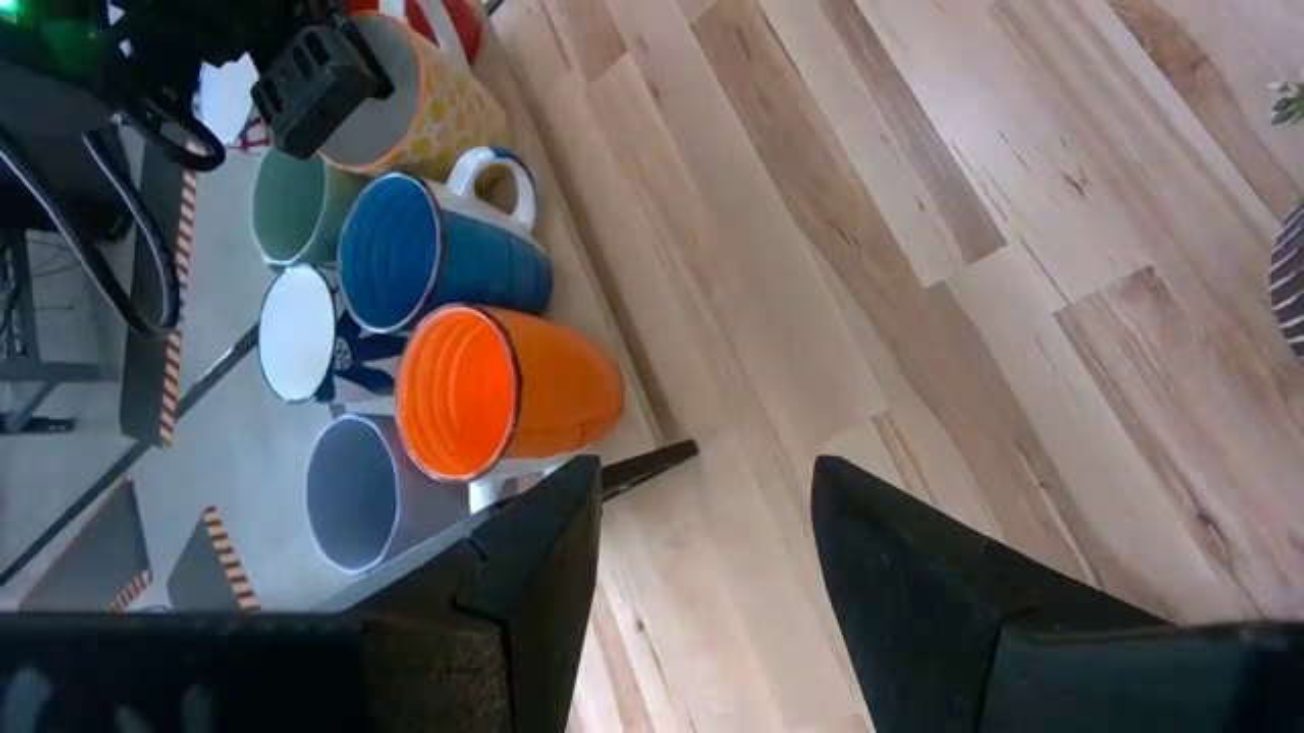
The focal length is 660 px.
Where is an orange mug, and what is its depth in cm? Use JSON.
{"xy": [510, 383], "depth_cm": 29.8}
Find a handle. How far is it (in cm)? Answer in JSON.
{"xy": [477, 159], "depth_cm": 34.7}
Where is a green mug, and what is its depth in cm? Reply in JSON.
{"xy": [306, 192], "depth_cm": 42.9}
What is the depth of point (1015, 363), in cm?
31.8
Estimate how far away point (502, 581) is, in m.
0.064
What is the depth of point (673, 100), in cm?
43.1
